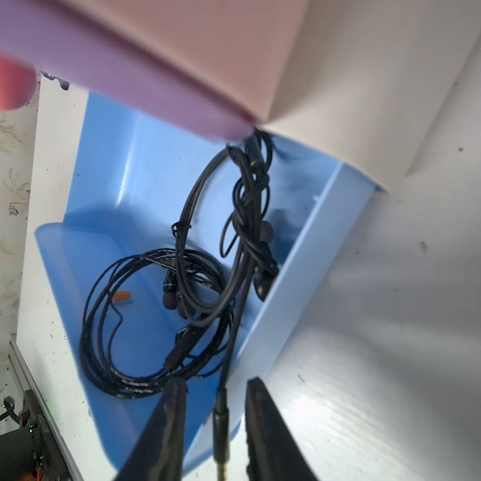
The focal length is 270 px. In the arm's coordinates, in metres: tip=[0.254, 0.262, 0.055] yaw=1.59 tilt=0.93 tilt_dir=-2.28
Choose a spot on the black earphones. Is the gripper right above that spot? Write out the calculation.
Black earphones: at (249, 196)
Going straight down, the gripper lands at: (286, 359)
Error right in the picture ≈ 0.003 m
Error up in the picture ≈ 0.068 m
Picture right, in the arm's axes = (cos(yaw), sin(yaw)) = (cos(1.59), sin(1.59)) = (-0.019, 1.000)
Picture up, in the arm's axes = (-sin(yaw), cos(yaw)) = (-1.000, -0.019)
Move = error right * picture right + error up * picture up = 0.003 * (-0.019, 1.000) + 0.068 * (-1.000, -0.019) = (-0.068, 0.002) m
New position = tip + move = (0.254, 0.262) + (-0.068, 0.002) = (0.186, 0.264) m
Distance to move = sqrt((-0.068)^2 + 0.002^2) = 0.068 m
Lined up (within 0.02 m)? 0.068 >= 0.02, so no
